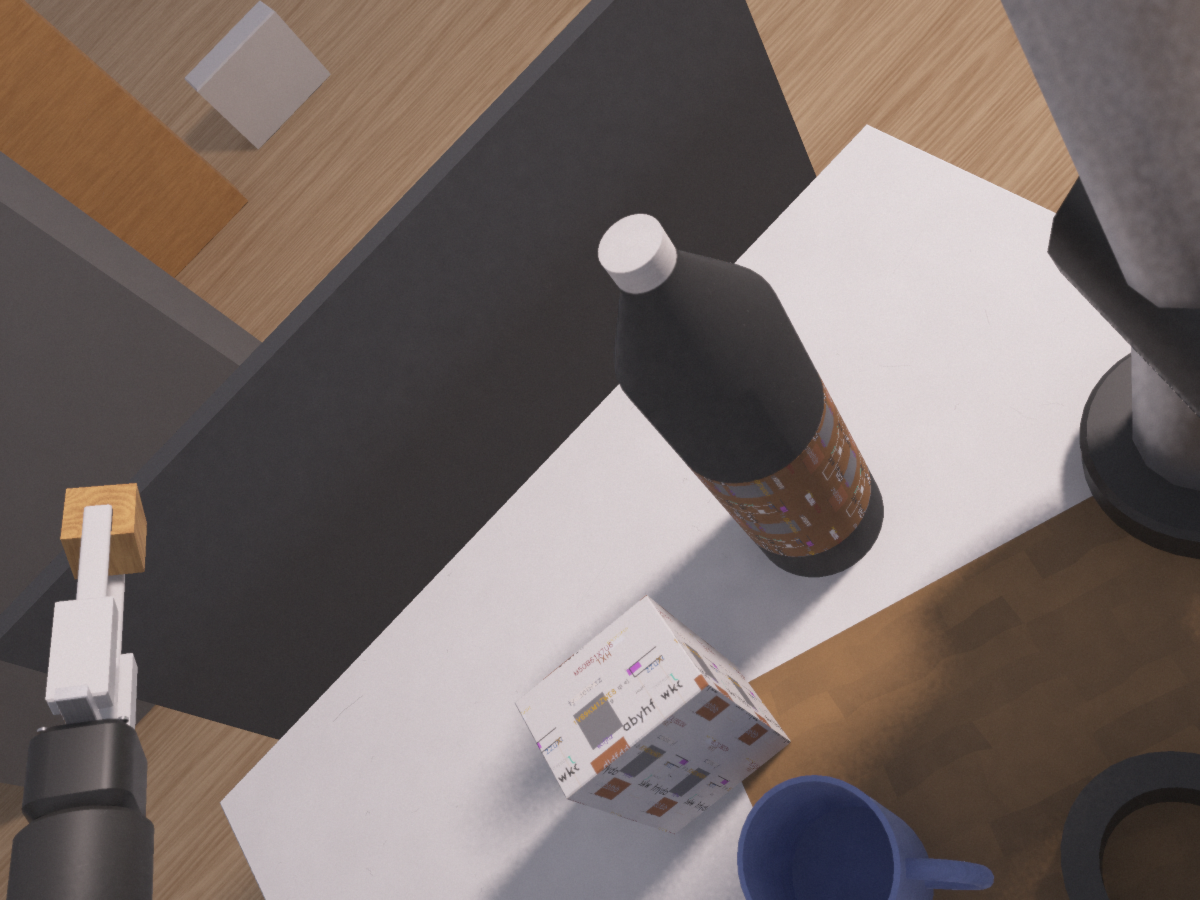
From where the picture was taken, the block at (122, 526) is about 0.508 m away.
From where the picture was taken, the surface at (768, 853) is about 0.547 m away.
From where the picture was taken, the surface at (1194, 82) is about 0.279 m away.
